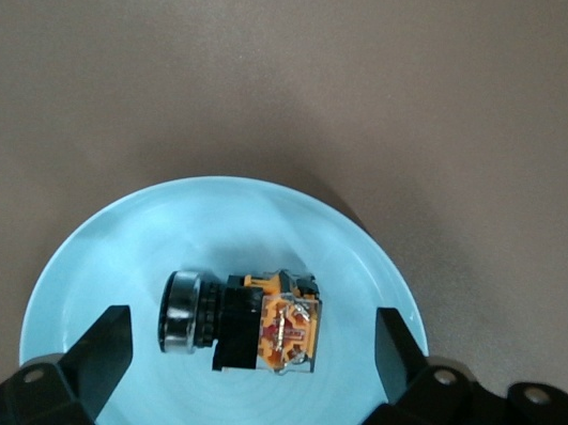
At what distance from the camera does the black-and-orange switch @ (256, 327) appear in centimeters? Roughly 17.2 centimeters from the viewpoint.
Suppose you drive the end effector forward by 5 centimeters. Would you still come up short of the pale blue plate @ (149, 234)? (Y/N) N
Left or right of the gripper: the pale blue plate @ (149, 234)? The answer is left.
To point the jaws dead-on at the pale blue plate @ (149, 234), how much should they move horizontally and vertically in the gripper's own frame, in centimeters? It's 5.0 centimeters left and 3.2 centimeters up in the gripper's frame.
